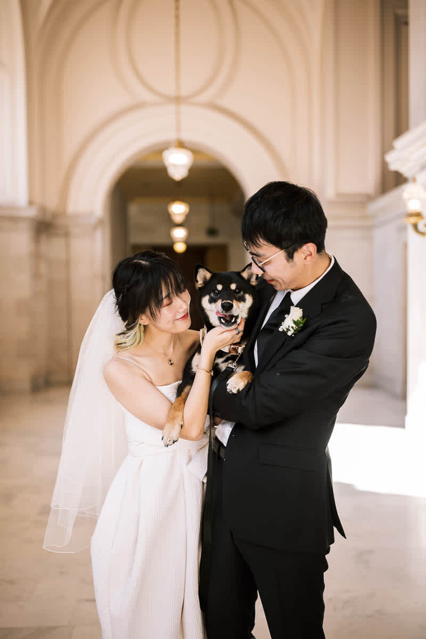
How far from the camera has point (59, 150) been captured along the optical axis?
10242 millimetres

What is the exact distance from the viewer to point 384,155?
987 cm

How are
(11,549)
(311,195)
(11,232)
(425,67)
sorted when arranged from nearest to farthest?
(311,195) → (11,549) → (425,67) → (11,232)

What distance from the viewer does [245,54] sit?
10.2 meters

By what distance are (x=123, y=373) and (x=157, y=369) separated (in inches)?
6.2

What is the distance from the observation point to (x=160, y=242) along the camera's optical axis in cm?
1923

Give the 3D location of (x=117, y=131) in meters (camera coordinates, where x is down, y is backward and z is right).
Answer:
(-3.53, -10.17, -1.79)

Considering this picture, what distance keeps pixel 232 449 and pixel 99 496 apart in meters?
0.88

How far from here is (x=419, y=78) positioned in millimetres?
5875

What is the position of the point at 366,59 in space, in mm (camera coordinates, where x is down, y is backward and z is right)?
(-4680, -9727, 2754)

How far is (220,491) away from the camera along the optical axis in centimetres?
186

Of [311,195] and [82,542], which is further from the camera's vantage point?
[82,542]

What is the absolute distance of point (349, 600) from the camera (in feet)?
9.53

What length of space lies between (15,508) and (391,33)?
983cm

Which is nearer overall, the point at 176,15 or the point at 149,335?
the point at 149,335

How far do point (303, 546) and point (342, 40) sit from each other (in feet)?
33.1

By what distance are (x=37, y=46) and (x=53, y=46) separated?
47 centimetres

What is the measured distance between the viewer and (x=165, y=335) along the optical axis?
207 centimetres

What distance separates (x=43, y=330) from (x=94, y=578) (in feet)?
28.6

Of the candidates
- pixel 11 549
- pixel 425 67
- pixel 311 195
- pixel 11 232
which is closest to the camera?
pixel 311 195

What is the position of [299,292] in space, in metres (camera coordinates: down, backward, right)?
(-0.08, -1.64, 0.26)

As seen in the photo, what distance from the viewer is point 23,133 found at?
9.41 meters

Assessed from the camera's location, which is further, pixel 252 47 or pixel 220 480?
pixel 252 47
